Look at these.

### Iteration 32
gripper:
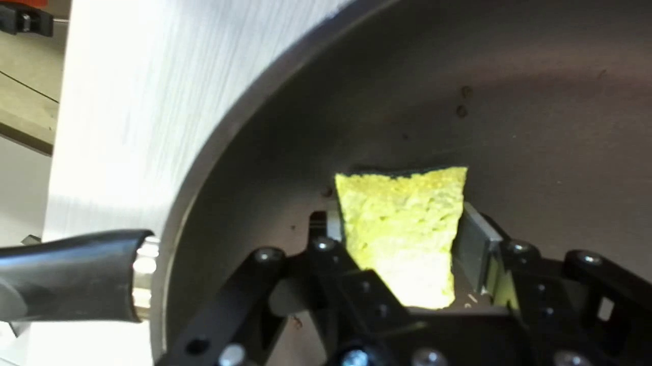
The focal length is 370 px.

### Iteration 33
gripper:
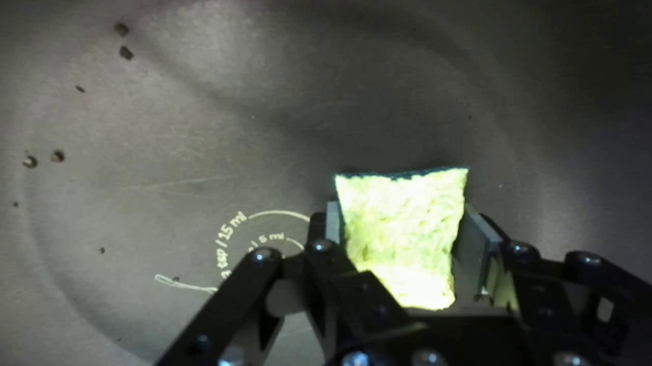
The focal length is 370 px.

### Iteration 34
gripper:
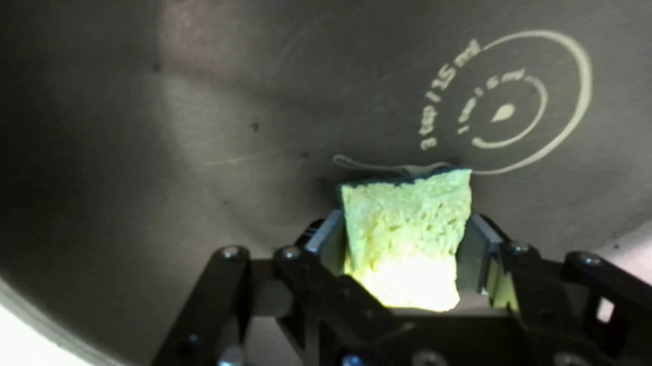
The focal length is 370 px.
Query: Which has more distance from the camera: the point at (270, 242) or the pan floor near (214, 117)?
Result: point at (270, 242)
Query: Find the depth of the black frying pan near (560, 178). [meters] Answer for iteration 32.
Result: 0.158
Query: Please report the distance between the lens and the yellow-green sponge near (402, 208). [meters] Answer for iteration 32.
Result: 0.148
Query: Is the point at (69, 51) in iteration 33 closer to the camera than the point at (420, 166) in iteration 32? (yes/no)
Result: yes
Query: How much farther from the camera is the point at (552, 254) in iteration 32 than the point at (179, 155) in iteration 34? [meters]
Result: 0.028
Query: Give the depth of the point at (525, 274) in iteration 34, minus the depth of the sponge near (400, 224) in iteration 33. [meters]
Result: -0.050
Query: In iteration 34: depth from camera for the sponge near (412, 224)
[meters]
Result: 0.146
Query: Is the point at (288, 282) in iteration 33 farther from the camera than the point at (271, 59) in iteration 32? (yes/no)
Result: no
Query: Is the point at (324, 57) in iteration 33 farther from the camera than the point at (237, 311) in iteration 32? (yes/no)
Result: yes
